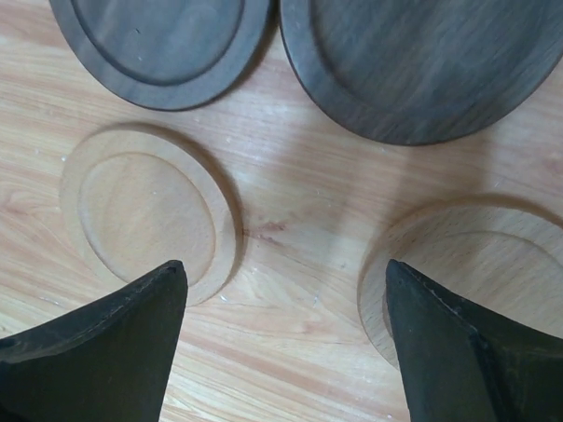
**Question:** sideways move needed to align with the pale wooden coaster @ 144,200?
a. left 5.8 cm b. right 5.8 cm
**Answer:** a

**Question:** How much do the fingers need to go left or right to get in line with the dark coaster @ 415,69?
a. right 4.7 cm b. left 4.7 cm
**Answer:** a

